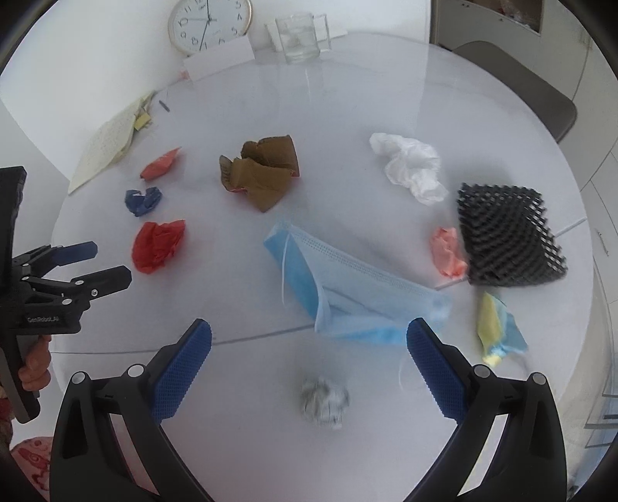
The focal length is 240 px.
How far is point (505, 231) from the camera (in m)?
0.164
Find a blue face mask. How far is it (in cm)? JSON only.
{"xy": [347, 294], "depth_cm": 19.7}
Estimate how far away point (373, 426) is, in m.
0.148
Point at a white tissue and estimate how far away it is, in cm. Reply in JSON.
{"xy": [410, 166], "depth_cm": 21.1}
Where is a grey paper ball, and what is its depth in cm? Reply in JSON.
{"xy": [324, 399], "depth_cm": 14.7}
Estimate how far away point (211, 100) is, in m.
0.400
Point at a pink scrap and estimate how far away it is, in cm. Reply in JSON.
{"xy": [448, 251], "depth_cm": 17.1}
